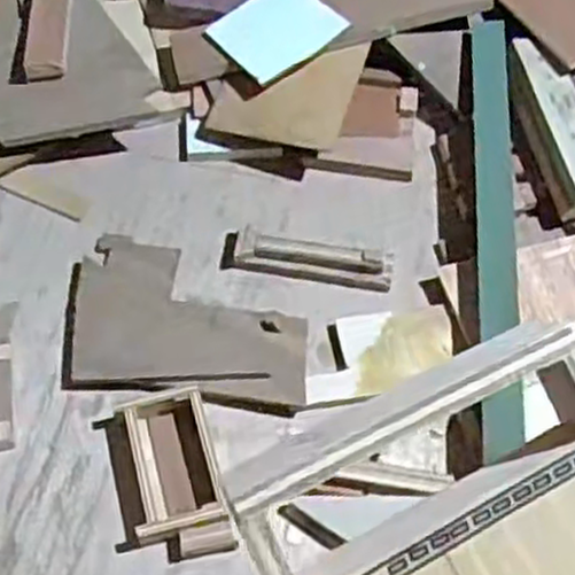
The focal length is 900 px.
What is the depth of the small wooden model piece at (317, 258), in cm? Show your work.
Edge pixels: (223, 247), (392, 272)
Physical size: about 16.6 cm
Size in the image = sqrt((392 - 223)^2 + (272 - 247)^2) = 171 px
Depth = focal length * physical size / size in the image = 900 * 16.6 / 171 = 87.4 cm
